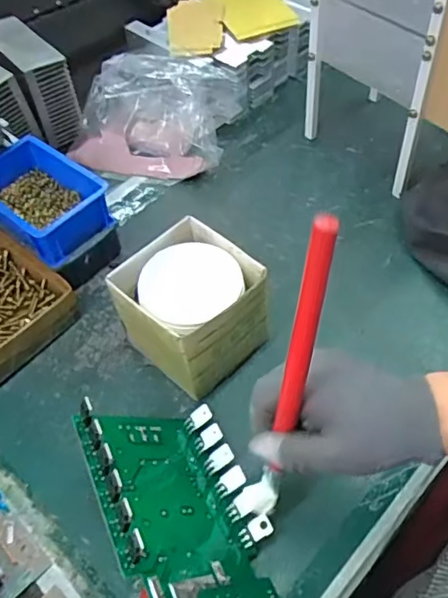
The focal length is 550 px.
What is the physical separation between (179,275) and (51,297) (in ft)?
0.57

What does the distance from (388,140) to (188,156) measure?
285 millimetres

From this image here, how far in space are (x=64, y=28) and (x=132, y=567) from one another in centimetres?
104.7

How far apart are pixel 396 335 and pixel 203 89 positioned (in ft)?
1.36

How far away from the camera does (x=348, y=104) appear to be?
31.86 inches

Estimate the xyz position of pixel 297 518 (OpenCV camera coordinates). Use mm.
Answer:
(61, 184, 457)

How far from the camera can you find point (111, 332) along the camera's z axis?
597 mm

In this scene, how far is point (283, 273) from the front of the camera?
2.078 feet

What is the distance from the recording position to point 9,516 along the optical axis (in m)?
0.48

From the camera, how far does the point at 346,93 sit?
0.81 metres

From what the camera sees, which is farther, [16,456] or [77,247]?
[77,247]

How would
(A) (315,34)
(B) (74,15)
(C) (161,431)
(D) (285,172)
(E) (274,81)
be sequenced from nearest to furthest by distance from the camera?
(C) (161,431)
(A) (315,34)
(D) (285,172)
(E) (274,81)
(B) (74,15)

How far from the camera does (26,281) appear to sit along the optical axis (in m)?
0.63

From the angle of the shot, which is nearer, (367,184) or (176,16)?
(367,184)

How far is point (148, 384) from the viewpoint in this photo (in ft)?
1.82

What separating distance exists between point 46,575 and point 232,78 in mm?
638

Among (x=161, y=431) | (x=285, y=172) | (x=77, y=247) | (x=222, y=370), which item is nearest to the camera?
(x=161, y=431)

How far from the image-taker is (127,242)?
667mm

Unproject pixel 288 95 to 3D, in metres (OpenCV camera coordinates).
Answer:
(0.101, -0.316, 0.860)

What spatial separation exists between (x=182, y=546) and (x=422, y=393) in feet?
0.67

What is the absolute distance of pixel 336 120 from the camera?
0.79 meters

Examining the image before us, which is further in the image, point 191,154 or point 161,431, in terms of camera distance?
point 191,154

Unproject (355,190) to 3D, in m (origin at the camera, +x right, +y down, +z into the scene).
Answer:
(0.169, -0.139, 0.710)
